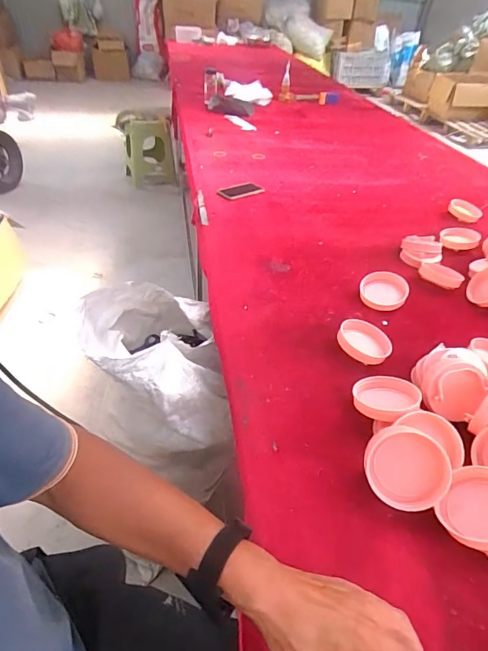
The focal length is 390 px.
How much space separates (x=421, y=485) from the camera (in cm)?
45.7

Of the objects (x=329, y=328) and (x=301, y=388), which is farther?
(x=329, y=328)

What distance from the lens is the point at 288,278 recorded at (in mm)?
843

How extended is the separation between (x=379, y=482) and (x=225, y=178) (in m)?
1.099

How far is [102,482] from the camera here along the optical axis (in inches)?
15.24

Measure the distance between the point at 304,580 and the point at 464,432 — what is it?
330 millimetres

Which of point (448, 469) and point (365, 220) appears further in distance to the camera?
point (365, 220)

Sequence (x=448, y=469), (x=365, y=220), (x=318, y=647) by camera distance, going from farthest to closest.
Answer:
1. (x=365, y=220)
2. (x=448, y=469)
3. (x=318, y=647)

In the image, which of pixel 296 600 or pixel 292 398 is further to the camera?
pixel 292 398

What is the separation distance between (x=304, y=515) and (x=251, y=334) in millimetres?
313

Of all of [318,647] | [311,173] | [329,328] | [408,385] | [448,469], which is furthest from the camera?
[311,173]

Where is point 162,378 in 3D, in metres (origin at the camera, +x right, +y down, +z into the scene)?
(-0.135, 0.087, 0.650)

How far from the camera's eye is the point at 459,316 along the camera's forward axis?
78.4 cm

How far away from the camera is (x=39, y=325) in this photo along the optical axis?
165.8cm

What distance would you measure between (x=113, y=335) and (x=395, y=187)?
3.351ft

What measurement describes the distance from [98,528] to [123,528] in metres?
0.031

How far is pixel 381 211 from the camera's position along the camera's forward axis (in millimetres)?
1119

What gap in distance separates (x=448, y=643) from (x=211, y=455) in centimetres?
48.9

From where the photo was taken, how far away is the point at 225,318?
730 mm

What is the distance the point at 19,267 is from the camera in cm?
169.9

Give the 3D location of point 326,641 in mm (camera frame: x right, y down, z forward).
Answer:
(67, 256, 318)

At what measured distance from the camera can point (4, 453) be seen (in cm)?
31.9

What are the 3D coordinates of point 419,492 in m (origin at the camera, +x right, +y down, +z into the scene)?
(0.204, 0.195, 0.458)
